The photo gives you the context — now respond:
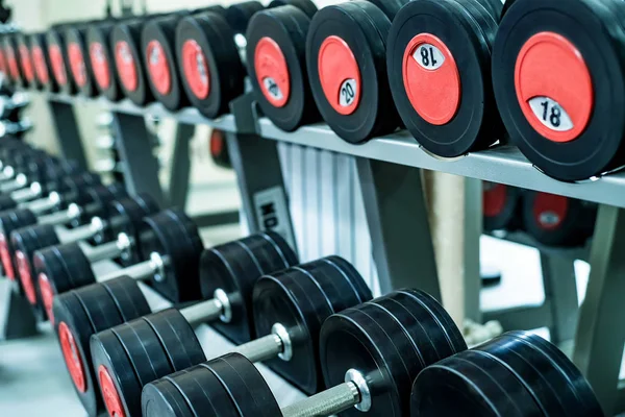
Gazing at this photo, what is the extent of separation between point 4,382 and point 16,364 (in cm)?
9

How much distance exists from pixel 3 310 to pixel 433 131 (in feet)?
5.92

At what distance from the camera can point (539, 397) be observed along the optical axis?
2.14ft

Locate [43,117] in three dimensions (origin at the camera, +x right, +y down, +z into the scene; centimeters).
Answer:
(-165, -56, 405)

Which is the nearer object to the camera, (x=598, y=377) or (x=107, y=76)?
(x=598, y=377)

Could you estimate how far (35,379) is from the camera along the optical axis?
1.68 meters

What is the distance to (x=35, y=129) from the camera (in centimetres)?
404

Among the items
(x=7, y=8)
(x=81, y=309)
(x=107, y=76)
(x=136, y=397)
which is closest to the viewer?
(x=136, y=397)

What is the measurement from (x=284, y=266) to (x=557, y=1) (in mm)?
731

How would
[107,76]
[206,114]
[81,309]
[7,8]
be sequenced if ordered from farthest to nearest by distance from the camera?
[7,8] > [107,76] > [206,114] > [81,309]

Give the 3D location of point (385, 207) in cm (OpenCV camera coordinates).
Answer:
(12, 0, 104)

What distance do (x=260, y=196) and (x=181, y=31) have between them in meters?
0.37

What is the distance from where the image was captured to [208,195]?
3980 mm

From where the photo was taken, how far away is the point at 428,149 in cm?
81

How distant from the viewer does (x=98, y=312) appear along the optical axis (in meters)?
1.10

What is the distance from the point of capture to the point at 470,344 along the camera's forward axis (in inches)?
63.7

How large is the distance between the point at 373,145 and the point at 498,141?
7.9 inches

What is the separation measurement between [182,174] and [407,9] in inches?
88.5

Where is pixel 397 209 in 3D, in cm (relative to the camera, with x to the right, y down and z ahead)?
(13, 0, 105)

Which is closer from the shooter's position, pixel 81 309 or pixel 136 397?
pixel 136 397

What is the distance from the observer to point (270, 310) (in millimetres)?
1084

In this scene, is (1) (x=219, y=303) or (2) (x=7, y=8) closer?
(1) (x=219, y=303)

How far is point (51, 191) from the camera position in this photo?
2.07 meters
